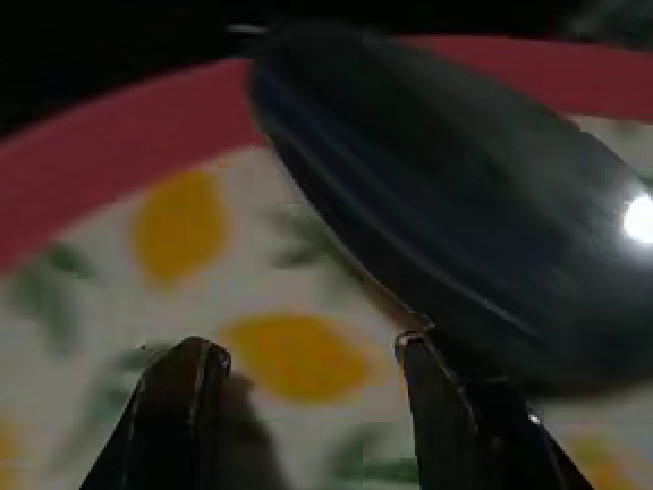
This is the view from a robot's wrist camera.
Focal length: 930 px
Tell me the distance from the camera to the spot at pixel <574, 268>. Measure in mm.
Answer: 121
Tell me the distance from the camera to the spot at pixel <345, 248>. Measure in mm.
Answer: 124
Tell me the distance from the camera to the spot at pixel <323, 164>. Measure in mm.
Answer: 127
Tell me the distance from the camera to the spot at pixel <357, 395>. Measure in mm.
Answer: 116
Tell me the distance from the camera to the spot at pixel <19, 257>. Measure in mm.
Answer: 116
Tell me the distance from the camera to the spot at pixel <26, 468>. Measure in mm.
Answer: 103
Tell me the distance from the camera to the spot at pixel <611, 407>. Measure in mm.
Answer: 119
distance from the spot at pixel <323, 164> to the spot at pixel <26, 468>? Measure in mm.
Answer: 55
